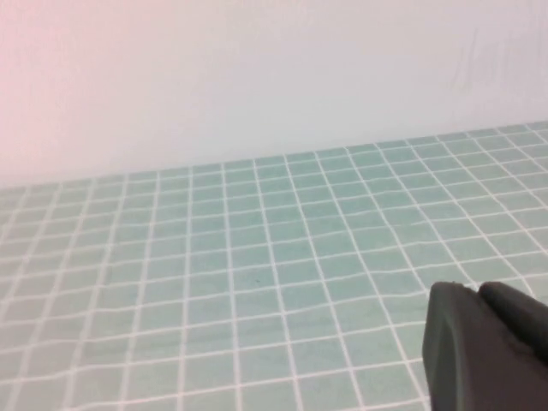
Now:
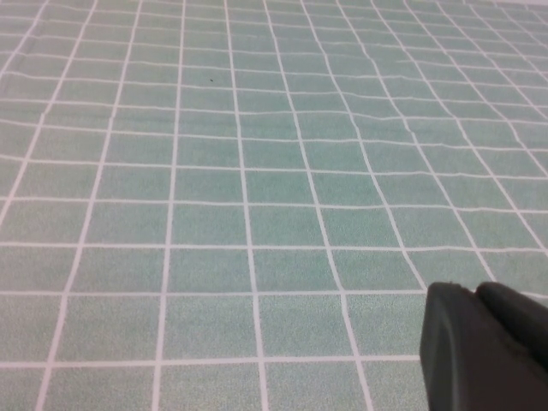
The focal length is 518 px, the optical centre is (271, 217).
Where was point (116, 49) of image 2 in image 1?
[177, 263]
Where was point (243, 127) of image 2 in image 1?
[291, 328]
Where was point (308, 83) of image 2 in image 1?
[340, 266]
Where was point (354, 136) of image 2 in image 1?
[387, 320]
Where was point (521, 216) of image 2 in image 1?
hidden
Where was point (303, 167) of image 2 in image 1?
[348, 365]
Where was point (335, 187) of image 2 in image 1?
[378, 383]
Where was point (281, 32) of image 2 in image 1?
[309, 212]
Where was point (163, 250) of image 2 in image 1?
out of view
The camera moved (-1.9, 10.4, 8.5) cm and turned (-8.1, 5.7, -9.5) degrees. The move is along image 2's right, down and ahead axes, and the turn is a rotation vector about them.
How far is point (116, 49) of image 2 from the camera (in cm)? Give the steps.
Same point in image 1: (177, 263)
Lens distortion: small
Corrected for the turn = (177, 263) rotated by (8.1, -5.7, 9.5) degrees = (122, 169)
Shift in y = 169 - 49 = 120 px
Pixels from centre = 169 - 217 = -48 px
Depth = (focal length * move down - pixels from centre * move ahead) / shift = (518 * 10.4 - (-48) * 8.5) / 120 = (5387.2 - (-408)) / 120 = 5795.2 / 120 = 48.3 cm
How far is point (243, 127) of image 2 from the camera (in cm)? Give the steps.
Same point in image 1: (291, 328)
Lens distortion: small
Corrected for the turn = (291, 328) rotated by (8.1, -5.7, 9.5) degrees = (227, 251)
Shift in y = 251 - 127 = 124 px
Pixels from centre = 251 - 217 = 34 px
Depth = (focal length * move down - pixels from centre * move ahead) / shift = (518 * 10.4 - 34 * 8.5) / 124 = (5387.2 - 289) / 124 = 5098.2 / 124 = 41.1 cm
